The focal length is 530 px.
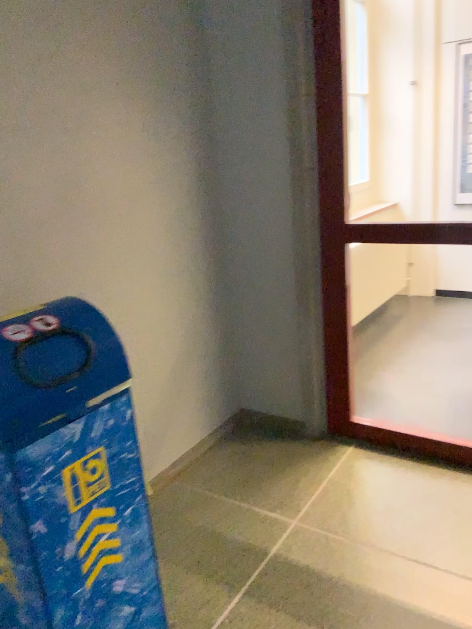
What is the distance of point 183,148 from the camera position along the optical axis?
2455 millimetres

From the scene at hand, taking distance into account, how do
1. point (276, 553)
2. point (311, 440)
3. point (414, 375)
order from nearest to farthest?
point (276, 553) < point (311, 440) < point (414, 375)

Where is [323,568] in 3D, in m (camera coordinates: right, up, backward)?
(0.31, -0.90, -1.91)

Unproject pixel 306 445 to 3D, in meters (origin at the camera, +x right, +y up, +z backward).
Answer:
(0.36, -0.67, -2.72)

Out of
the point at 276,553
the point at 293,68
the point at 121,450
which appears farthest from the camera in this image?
the point at 293,68

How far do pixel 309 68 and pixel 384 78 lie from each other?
2.75m

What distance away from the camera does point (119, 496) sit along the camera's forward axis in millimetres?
1476

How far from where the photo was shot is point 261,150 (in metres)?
2.46

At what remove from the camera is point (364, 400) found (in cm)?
304

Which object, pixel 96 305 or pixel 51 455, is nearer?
pixel 51 455

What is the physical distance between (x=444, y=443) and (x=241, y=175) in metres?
1.58

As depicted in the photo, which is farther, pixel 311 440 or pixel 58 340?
pixel 311 440

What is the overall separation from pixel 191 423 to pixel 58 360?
147 cm

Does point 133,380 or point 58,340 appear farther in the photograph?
point 133,380

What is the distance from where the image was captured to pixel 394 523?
2.10 m

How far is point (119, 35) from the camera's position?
6.68 ft

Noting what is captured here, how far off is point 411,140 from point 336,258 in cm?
277

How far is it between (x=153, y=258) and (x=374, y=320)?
261 cm

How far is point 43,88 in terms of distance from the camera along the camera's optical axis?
70.1 inches

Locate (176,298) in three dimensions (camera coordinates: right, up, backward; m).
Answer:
(-0.28, 0.08, -2.50)

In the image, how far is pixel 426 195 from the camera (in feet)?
15.5

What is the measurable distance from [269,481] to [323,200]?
1.30m

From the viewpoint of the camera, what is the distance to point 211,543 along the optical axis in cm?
209
